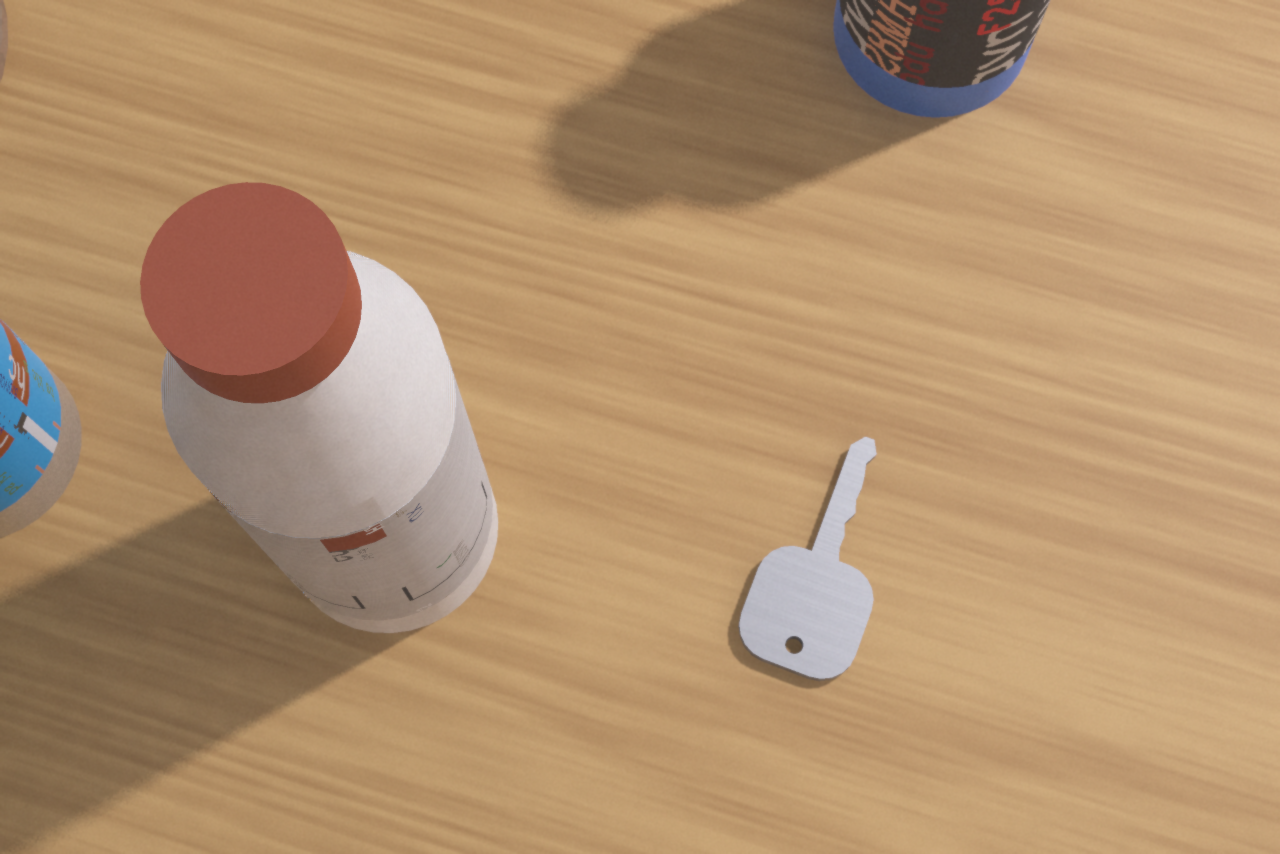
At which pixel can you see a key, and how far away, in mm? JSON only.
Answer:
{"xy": [813, 591], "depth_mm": 390}

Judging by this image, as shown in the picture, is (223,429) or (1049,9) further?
(1049,9)

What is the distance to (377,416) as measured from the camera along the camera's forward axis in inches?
11.13

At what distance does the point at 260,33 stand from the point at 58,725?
0.566ft

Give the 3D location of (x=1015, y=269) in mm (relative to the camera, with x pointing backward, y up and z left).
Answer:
(-416, 37, -88)

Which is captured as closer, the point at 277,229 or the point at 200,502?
the point at 277,229

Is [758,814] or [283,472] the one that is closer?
[283,472]

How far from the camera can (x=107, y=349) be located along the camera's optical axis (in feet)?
1.352

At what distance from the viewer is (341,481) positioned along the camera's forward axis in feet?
0.943

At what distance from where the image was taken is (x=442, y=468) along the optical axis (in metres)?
0.314

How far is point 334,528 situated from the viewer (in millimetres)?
302

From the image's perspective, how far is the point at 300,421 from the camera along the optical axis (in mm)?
273

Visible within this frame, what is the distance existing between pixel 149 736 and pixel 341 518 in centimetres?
11.7

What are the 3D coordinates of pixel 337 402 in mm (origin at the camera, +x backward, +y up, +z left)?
(-274, 4, 47)

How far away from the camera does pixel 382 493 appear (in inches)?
11.64

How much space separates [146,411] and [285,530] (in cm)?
11.9

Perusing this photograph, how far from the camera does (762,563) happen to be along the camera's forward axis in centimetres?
39.2

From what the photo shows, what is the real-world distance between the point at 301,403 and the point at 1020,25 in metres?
0.203
